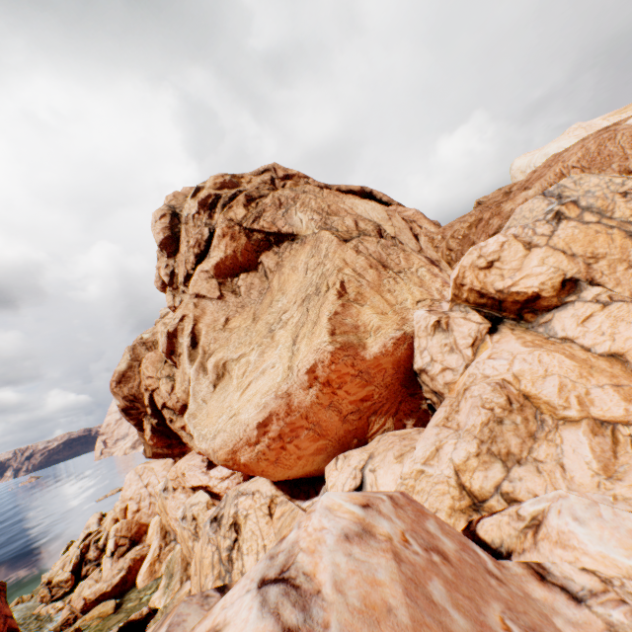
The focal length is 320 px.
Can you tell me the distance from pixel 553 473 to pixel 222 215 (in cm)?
2186

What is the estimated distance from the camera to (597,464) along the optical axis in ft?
23.1

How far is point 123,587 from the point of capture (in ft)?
110

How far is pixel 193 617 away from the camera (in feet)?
13.1

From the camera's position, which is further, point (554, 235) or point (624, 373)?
point (554, 235)

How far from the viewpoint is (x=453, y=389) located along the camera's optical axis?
41.3ft

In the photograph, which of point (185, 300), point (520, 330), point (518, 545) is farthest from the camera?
point (185, 300)

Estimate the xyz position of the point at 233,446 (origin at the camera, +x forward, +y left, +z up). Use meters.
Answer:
(13.19, 3.44, -5.46)

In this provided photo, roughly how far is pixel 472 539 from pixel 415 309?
38.1 feet

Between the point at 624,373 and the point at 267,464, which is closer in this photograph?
the point at 624,373

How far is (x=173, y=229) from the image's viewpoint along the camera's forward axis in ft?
79.6

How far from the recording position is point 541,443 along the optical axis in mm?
8367

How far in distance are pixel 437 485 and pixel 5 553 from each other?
88.8 metres

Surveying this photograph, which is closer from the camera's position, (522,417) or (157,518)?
(522,417)

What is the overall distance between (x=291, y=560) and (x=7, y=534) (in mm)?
106629

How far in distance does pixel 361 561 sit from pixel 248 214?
22079 mm

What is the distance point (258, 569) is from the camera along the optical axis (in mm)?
4137

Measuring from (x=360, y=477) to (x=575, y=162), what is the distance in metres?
19.8

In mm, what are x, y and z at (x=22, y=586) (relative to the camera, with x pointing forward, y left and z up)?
(43844, 40761, -37473)

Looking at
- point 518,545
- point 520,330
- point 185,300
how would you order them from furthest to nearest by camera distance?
point 185,300, point 520,330, point 518,545

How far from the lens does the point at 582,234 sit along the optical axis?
41.3 feet

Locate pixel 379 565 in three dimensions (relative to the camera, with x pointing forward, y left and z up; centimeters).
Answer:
(404, -81, -319)

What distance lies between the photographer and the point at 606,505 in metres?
5.79
